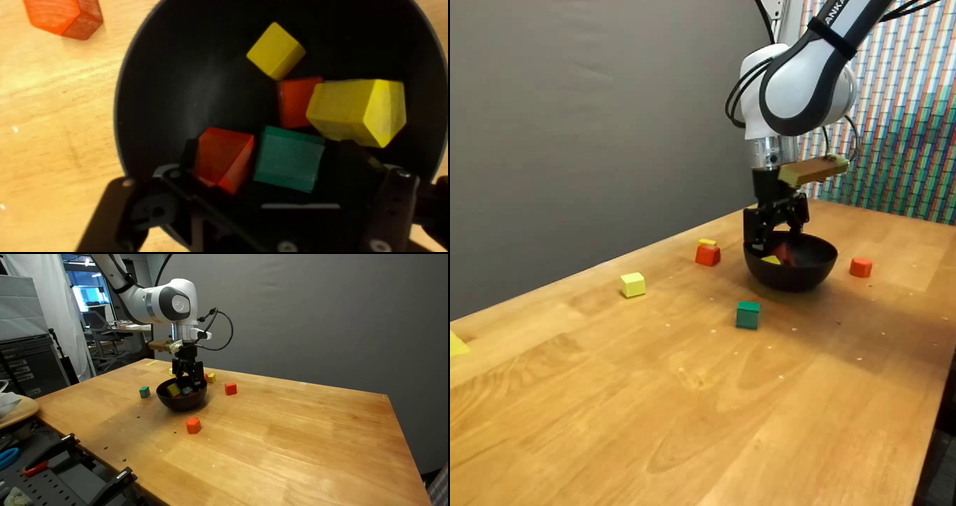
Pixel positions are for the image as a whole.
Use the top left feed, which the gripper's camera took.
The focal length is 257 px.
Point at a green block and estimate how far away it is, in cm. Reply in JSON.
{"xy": [290, 159], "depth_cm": 17.2}
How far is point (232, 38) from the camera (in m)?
0.17
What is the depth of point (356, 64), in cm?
16.7
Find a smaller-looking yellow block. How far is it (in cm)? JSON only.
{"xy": [274, 50], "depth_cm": 16.7}
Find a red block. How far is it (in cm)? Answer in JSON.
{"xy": [224, 157], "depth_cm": 16.2}
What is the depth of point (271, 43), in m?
0.17
